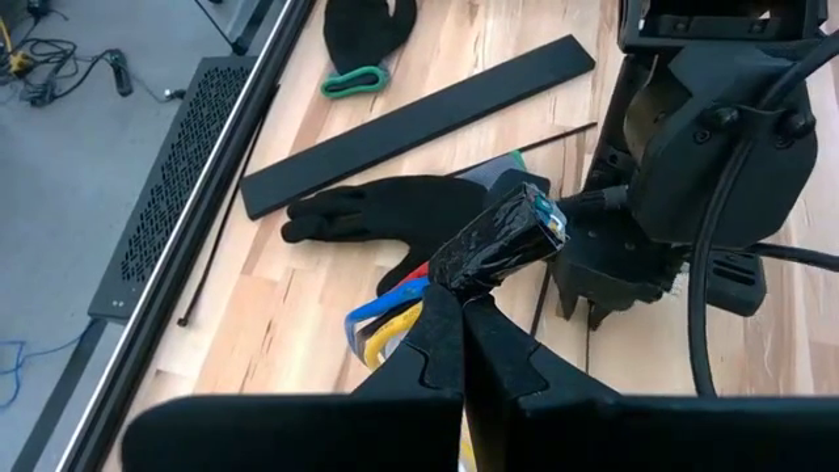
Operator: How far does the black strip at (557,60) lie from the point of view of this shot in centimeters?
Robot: The black strip at (557,60) sits 45.8 cm from the camera.
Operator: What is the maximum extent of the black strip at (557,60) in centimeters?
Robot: The longest side of the black strip at (557,60) is approximately 40.0 cm.
